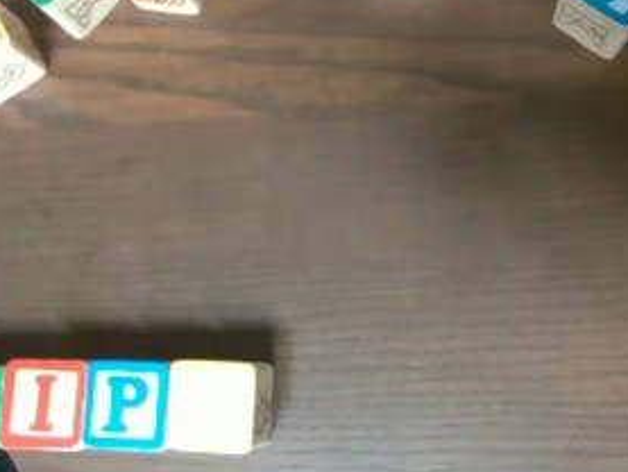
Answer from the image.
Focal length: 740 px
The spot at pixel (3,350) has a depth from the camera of 30.7 cm.
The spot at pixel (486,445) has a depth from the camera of 26.8 cm.
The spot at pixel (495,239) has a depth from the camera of 28.1 cm.
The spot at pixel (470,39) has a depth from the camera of 29.6 cm.
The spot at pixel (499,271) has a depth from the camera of 27.8 cm.
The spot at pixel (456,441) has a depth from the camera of 27.0 cm.
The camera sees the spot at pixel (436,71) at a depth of 29.7 cm.
